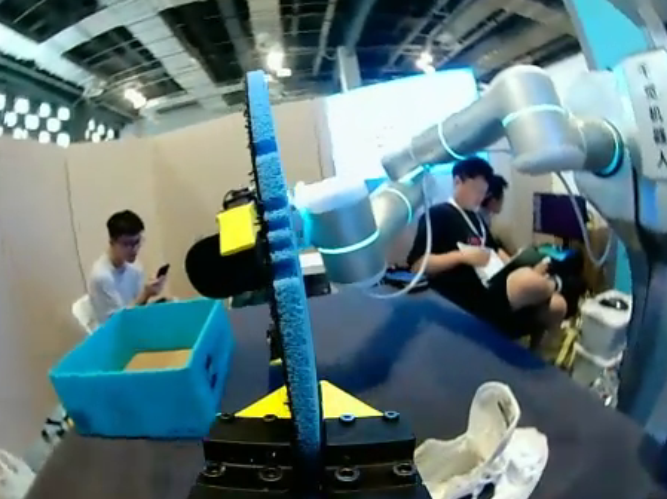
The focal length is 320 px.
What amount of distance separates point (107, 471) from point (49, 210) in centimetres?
212.5

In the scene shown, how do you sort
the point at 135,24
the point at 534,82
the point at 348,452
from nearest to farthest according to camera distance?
the point at 348,452, the point at 534,82, the point at 135,24

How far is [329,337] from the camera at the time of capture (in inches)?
30.64

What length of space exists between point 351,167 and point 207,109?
5.407 metres

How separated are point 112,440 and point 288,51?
6947 millimetres

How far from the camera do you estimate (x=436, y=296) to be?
0.985 m

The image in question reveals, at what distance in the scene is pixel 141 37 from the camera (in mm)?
3593

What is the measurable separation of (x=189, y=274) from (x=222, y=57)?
698.0 centimetres

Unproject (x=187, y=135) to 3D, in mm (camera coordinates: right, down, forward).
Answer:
(-1226, -987, 2358)

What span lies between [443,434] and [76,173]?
8.808 feet

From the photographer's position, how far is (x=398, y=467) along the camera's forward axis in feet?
0.207

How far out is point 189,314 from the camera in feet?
2.430

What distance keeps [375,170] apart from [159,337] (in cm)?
170.6

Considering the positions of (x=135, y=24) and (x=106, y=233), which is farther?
(x=135, y=24)

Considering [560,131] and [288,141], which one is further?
[288,141]

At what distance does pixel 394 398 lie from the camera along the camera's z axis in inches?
19.79

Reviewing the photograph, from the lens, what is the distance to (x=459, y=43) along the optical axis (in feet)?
16.712

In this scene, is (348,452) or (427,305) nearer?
(348,452)

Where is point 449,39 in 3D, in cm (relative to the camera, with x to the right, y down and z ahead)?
(244.5, -433.1, 509.7)

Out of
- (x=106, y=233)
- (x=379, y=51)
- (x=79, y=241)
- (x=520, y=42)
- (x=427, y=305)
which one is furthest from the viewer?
(x=379, y=51)

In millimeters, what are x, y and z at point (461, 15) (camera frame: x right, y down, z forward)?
(2486, -4431, 4357)

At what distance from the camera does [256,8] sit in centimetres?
395.5

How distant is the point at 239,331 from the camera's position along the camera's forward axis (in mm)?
865
